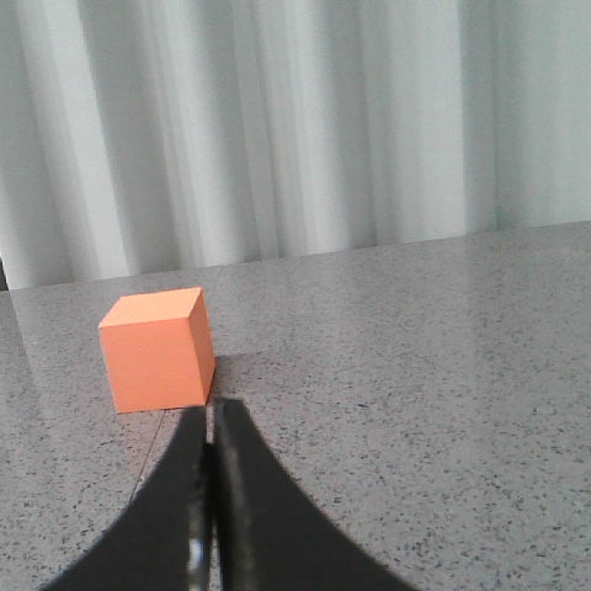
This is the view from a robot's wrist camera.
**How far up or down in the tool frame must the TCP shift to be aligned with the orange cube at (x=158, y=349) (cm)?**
10.5 centimeters down.

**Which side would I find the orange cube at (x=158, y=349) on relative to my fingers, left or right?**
Left.

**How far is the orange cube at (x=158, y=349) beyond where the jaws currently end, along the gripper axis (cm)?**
24.9 centimeters.

